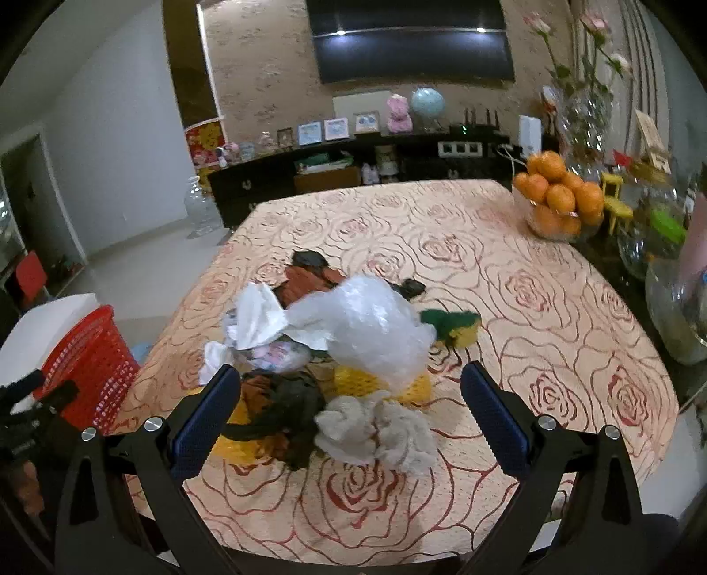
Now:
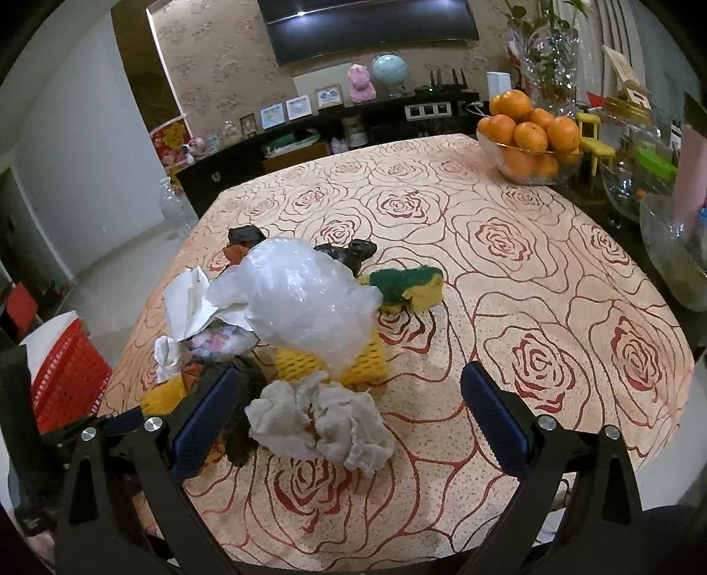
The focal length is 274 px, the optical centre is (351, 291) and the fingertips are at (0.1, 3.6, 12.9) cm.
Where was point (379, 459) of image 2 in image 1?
[425, 465]
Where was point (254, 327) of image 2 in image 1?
[331, 348]
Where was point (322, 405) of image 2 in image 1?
[385, 418]
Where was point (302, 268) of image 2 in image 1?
[387, 305]
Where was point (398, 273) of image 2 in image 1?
[446, 314]
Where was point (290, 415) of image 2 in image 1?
[361, 425]
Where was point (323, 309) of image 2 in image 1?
[398, 340]
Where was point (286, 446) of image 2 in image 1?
[353, 451]
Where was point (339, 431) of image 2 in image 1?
[398, 440]
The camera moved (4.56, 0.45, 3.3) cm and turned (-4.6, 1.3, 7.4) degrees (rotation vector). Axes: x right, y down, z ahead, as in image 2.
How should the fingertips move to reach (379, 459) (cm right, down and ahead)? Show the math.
In image 1: (425, 465)
Lens distortion: too large to triangulate
Estimated depth ~ 13.1 cm
Right of the camera ~ 1.6 cm
Down from the camera ~ 9.3 cm
Offset = (right, down, depth) - fingertips = (1.6, 9.3, 13.1) - (0.1, 3.6, 12.9) = (1.5, 5.7, 0.2) cm
Would closing now pinch that exact spot? no
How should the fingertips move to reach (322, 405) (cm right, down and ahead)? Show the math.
In image 1: (385, 418)
Lens distortion: too large to triangulate
Estimated depth ~ 14.1 cm
Right of the camera ~ -1.6 cm
Down from the camera ~ 6.2 cm
Offset = (right, down, depth) - fingertips = (-1.6, 6.2, 14.1) - (0.1, 3.6, 12.9) = (-1.7, 2.6, 1.2) cm
Would closing now pinch that exact spot? no
